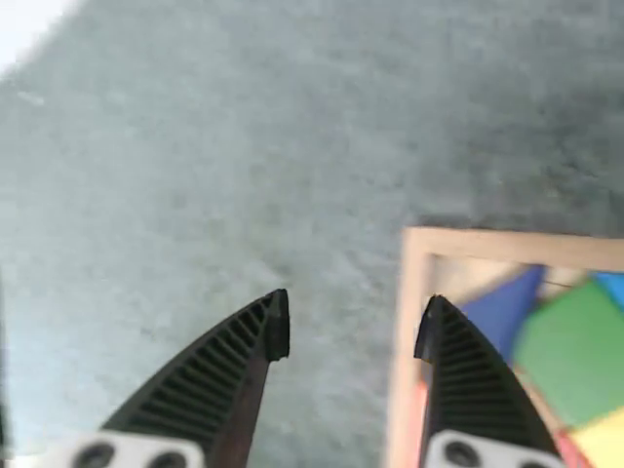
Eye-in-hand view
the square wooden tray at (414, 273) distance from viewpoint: 8 inches.
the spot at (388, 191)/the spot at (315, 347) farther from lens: The spot at (315, 347).
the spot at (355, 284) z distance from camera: 9 inches.
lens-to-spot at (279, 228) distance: 10 inches.
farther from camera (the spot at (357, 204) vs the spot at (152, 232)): The spot at (152, 232).
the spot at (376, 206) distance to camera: 8 inches.
